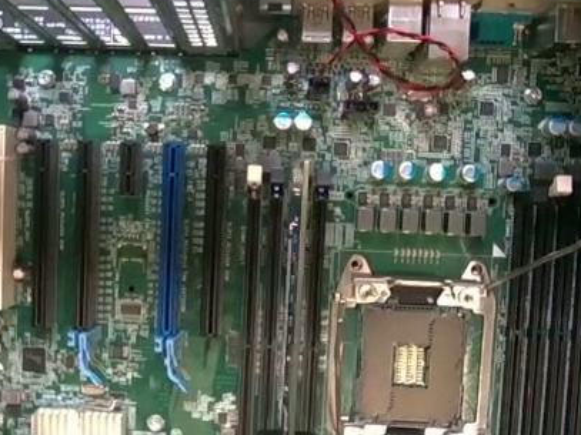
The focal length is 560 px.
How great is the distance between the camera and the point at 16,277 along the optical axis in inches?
9.90

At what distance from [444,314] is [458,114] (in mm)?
95

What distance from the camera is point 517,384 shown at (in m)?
0.274

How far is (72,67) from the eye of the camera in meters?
0.265

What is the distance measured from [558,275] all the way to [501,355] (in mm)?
46

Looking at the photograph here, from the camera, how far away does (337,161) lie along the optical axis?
0.271 metres

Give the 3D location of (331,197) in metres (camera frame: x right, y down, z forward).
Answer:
(0.019, -0.009, 0.271)

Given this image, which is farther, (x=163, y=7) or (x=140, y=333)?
(x=140, y=333)

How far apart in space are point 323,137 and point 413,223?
0.191 ft

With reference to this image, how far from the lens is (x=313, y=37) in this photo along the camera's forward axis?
0.252 m

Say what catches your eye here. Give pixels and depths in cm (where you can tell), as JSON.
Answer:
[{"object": "ram", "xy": [299, 288]}, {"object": "CPU socket", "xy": [410, 365], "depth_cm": 27.3}]

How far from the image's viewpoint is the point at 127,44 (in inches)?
10.06

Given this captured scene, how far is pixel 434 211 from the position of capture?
268 mm

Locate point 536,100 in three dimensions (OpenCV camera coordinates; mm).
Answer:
(114, -54, 273)

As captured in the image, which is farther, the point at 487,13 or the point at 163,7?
the point at 487,13

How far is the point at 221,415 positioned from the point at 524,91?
0.211 meters

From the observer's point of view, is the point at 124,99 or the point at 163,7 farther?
the point at 124,99

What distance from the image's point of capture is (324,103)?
270mm
